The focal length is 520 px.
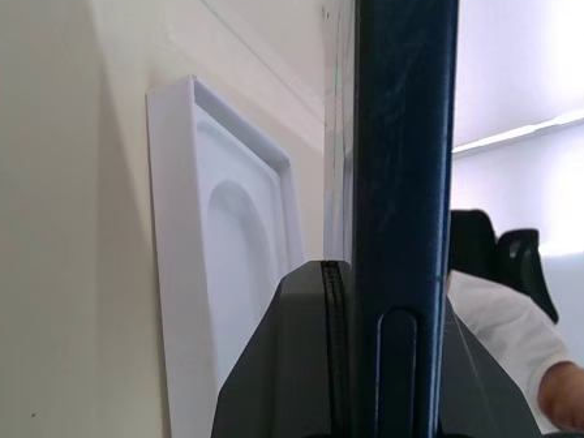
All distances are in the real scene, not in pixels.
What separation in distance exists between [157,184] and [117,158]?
2.0 centimetres

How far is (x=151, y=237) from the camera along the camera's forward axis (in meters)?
0.212

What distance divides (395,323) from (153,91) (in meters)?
0.204

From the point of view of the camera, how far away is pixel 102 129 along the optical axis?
0.202 m

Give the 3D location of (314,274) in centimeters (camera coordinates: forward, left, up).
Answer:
(8.3, -0.4, -0.9)

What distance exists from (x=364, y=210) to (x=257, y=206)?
258 millimetres

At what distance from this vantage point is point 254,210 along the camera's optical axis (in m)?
0.308

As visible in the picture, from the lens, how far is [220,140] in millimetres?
289

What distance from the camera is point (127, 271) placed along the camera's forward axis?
193 mm

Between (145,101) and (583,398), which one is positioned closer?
(145,101)

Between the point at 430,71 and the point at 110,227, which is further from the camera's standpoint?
the point at 110,227

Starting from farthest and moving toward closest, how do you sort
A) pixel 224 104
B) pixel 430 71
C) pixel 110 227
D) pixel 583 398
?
pixel 583 398 > pixel 224 104 > pixel 110 227 > pixel 430 71

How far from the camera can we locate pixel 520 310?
38.98 inches

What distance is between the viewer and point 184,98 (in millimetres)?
227

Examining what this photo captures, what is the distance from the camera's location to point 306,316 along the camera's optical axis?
0.072m

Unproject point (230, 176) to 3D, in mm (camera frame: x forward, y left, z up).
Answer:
(290, 34, 24)

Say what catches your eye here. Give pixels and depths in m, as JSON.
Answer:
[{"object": "phone", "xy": [406, 114], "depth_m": 0.056}]
